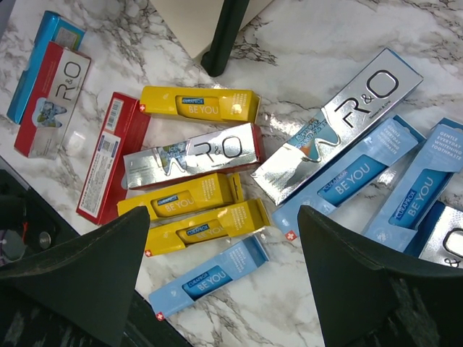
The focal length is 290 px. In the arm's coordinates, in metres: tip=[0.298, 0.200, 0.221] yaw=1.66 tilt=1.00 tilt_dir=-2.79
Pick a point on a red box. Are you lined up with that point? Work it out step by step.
Red box: pixel (124, 128)
Spot straight below the gripper: (286, 203)
Error right in the picture ≈ -0.218 m
Error up in the picture ≈ 0.103 m
Picture right, in the arm's axes = (cos(yaw), sin(yaw)) = (cos(1.66), sin(1.66)) = (-0.089, 0.996)
Picture up, in the arm's axes = (-sin(yaw), cos(yaw)) = (-0.996, -0.089)
Move = error right * picture right + error up * picture up = -0.218 * (-0.089, 0.996) + 0.103 * (-0.996, -0.089) = (-0.083, -0.226) m
Goal = tip + move = (0.298, 0.200) + (-0.083, -0.226) = (0.215, -0.026) m
Distance to move = sqrt((-0.083)^2 + (-0.226)^2) = 0.241 m
Lined up (within 0.02 m)? 0.241 >= 0.02, so no
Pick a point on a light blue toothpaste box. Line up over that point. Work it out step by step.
Light blue toothpaste box: pixel (438, 160)
Spot straight below the gripper: (286, 203)
Error right in the picture ≈ 0.141 m
Error up in the picture ≈ 0.040 m
Picture right, in the arm's axes = (cos(yaw), sin(yaw)) = (cos(1.66), sin(1.66)) = (-0.089, 0.996)
Picture up, in the arm's axes = (-sin(yaw), cos(yaw)) = (-0.996, -0.089)
Move = error right * picture right + error up * picture up = 0.141 * (-0.089, 0.996) + 0.040 * (-0.996, -0.089) = (-0.052, 0.137) m
Goal = tip + move = (0.298, 0.200) + (-0.052, 0.137) = (0.246, 0.337) m
Distance to move = sqrt((-0.052)^2 + 0.137^2) = 0.147 m
Lined up already (within 0.02 m)? 0.147 >= 0.02, so no
